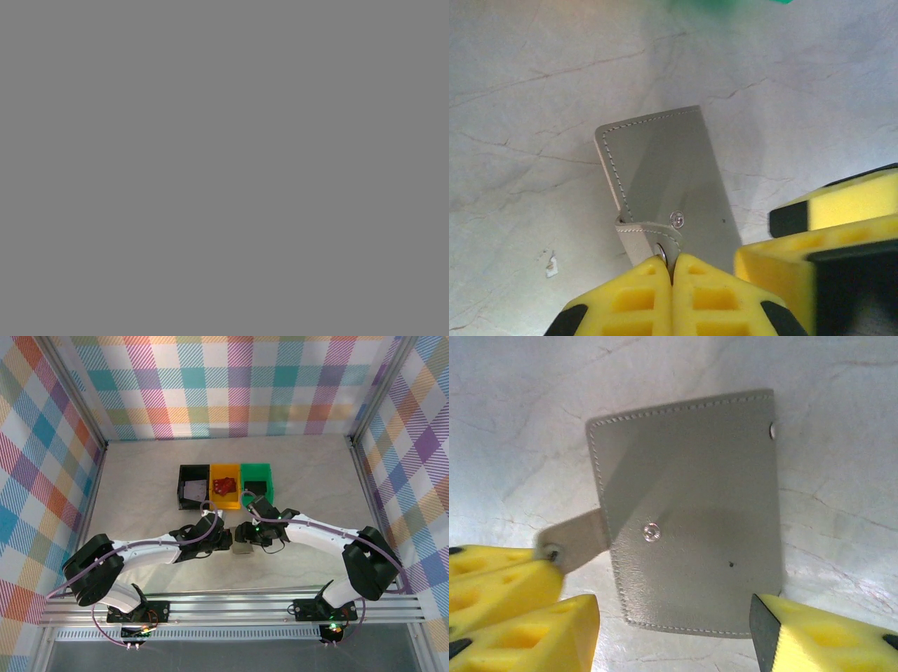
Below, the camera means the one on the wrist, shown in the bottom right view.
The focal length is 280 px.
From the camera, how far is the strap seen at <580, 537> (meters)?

0.120 meters

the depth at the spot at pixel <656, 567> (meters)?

0.144 meters

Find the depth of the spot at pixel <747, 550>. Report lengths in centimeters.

12.8 centimeters

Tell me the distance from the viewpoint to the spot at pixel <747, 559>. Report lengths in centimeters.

12.9 centimeters

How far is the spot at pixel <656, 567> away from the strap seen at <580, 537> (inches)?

1.7 inches

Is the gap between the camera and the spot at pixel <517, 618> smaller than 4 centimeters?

no

